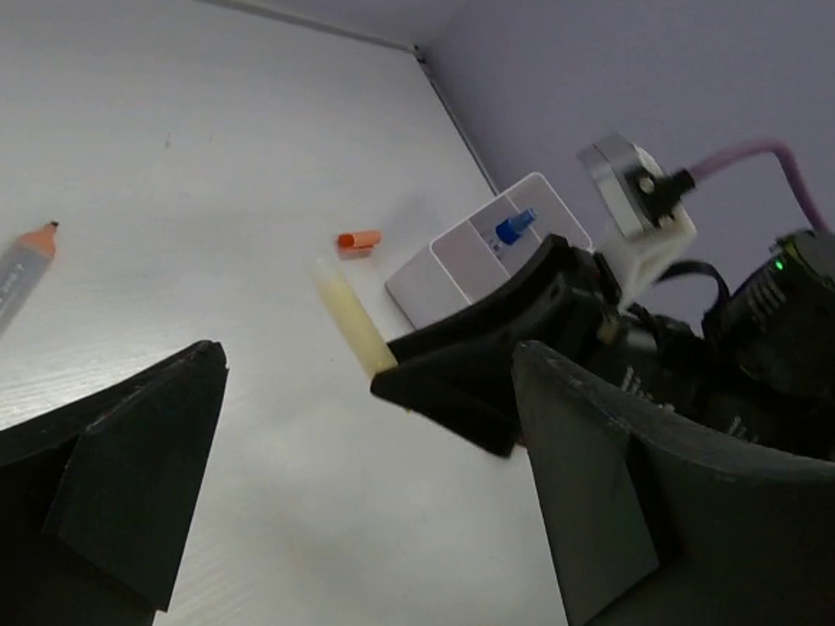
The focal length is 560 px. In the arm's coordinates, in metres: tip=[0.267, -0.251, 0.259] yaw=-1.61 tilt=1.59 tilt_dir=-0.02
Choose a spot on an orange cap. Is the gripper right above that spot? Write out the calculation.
Orange cap: pixel (360, 239)
Spot straight below the gripper: (115, 557)
Offset right in the picture ~ 0.127 m
Offset up in the picture ~ 0.292 m
Picture right, in the arm's axes = (cos(yaw), sin(yaw)) = (cos(-1.61), sin(-1.61)) = (-0.039, -0.999)
Picture up, in the arm's axes = (-sin(yaw), cos(yaw)) = (0.999, -0.039)
Move = offset right * picture right + offset up * picture up = 0.127 * (-0.039, -0.999) + 0.292 * (0.999, -0.039) = (0.287, -0.138) m
Target = tip + move = (0.267, -0.251) + (0.287, -0.138) = (0.554, -0.389) m
Distance to move = sqrt(0.287**2 + (-0.138)**2) = 0.318 m
Lined up (within 0.02 m)? 0.318 >= 0.02, so no
